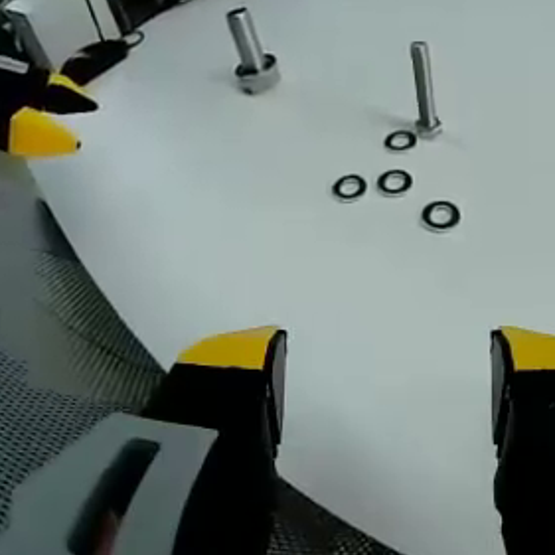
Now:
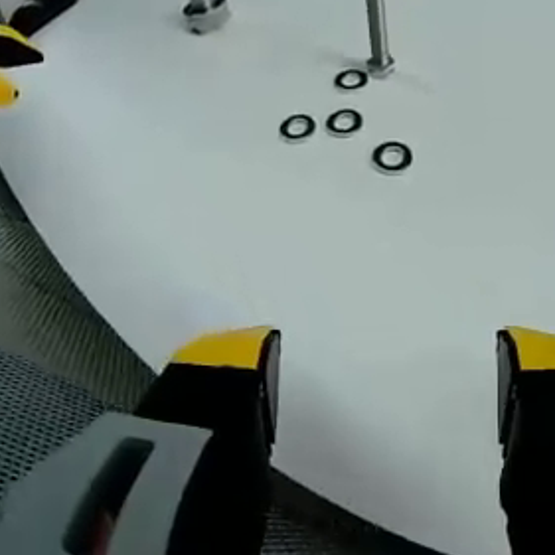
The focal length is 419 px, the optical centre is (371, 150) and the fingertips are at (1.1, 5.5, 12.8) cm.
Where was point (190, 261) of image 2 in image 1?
[242, 311]
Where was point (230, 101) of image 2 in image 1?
[281, 161]
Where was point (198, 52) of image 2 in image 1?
[248, 111]
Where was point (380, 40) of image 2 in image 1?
[427, 102]
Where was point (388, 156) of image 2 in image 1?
[437, 215]
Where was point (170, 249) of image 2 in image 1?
[222, 299]
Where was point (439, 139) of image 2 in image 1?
[485, 194]
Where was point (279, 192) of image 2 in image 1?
[330, 249]
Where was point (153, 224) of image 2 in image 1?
[205, 274]
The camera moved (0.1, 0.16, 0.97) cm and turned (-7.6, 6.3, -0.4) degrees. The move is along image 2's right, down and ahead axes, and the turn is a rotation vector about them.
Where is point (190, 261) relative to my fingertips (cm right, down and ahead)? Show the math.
Same point in image 1: (242, 311)
Lens distortion: too large to triangulate
Estimated depth ≈ 17.6 cm
Right of the camera ≈ -8.4 cm
Down from the camera ≈ 5.1 cm
Offset = (right, down, depth) − fingertips = (-8.4, 5.1, 17.6) − (1.1, 5.5, 12.8) = (-9.5, -0.4, 4.8) cm
Between the fingers? no
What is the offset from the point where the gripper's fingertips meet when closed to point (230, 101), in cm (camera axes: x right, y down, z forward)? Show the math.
Same point in image 1: (281, 161)
Lens distortion: small
Without the rotation = (281, 161) rotated by (7.6, -6.3, 0.4) degrees = (231, 104)
Disparity in y = 104 − 101 = 3 px, too small to triangulate
Estimated depth ≈ 24.4 cm
Right of the camera ≈ -8.6 cm
Down from the camera ≈ -3.0 cm
Offset = (right, down, depth) − fingertips = (-8.6, -3.0, 24.4) − (1.1, 5.5, 12.8) = (-9.7, -8.5, 11.6) cm
Between the fingers? no
